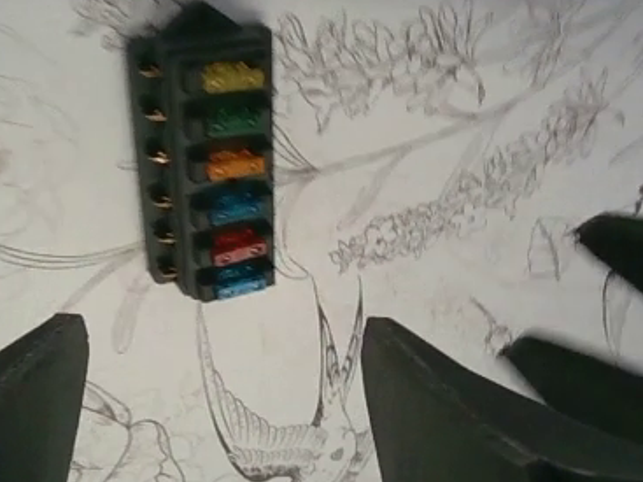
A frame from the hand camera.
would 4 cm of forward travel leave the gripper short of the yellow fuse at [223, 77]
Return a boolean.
true

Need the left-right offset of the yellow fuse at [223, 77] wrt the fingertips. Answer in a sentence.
It's 0.4 cm right.

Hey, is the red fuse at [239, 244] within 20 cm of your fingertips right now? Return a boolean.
true

